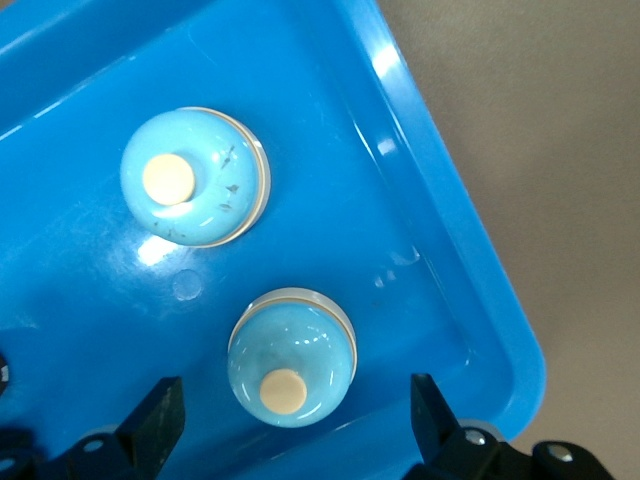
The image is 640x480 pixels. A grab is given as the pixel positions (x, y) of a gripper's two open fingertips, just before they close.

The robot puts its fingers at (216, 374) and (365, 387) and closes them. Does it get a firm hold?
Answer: Yes

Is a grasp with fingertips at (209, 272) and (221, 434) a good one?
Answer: No

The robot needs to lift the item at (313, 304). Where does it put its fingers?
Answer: [[208, 333], [378, 367]]

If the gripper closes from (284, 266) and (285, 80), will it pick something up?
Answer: No

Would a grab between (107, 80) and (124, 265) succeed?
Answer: No

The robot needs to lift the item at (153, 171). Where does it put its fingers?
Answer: [[200, 79], [207, 266]]

